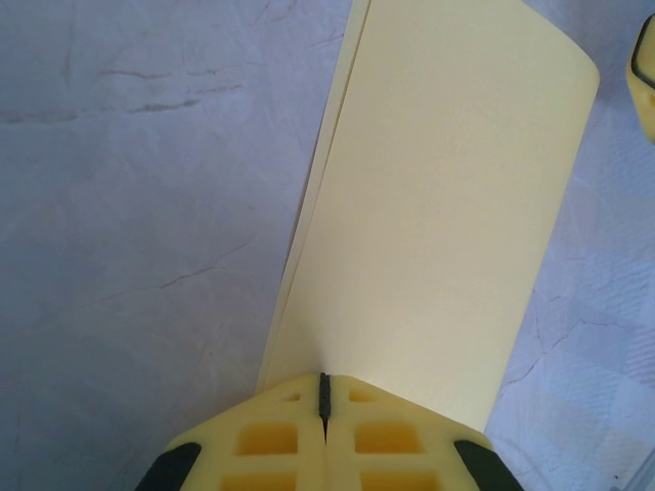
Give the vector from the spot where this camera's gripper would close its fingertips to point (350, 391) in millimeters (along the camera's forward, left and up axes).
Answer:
(-12, -5, 6)

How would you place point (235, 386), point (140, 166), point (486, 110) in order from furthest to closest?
point (486, 110)
point (235, 386)
point (140, 166)

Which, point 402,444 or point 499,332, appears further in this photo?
point 499,332

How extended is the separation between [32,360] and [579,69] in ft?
0.540

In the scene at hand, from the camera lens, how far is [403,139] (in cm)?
9.0

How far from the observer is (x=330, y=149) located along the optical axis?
0.259 feet

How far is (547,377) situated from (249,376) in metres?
0.165

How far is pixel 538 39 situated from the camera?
0.112 m

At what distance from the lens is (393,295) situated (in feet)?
0.331

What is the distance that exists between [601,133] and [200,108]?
0.527 ft

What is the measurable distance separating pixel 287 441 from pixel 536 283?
124 mm

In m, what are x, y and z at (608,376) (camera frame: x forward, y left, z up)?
(0.257, -0.185, -0.084)

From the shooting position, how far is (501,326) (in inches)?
5.64

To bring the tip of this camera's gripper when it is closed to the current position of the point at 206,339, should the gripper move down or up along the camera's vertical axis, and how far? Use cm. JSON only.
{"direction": "up", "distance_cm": 1.8}

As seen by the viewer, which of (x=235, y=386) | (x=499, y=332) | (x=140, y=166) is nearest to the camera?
(x=140, y=166)

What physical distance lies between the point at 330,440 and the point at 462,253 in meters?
0.071

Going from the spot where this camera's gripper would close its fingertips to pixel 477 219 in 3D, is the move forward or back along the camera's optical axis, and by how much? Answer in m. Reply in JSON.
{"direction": "forward", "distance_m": 0.022}

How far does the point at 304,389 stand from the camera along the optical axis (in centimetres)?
8.2

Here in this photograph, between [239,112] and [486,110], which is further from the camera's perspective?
[486,110]

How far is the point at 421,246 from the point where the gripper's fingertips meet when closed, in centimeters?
4.4

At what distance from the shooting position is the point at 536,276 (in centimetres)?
15.2

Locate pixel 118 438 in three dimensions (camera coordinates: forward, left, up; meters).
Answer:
(0.067, 0.035, -0.033)

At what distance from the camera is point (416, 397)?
0.395 feet

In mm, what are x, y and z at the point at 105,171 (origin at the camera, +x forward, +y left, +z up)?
(56, 31, 11)

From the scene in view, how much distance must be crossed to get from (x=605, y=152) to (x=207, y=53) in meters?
0.168

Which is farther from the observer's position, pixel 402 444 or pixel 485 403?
pixel 485 403

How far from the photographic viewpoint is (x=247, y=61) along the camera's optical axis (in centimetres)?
6.5
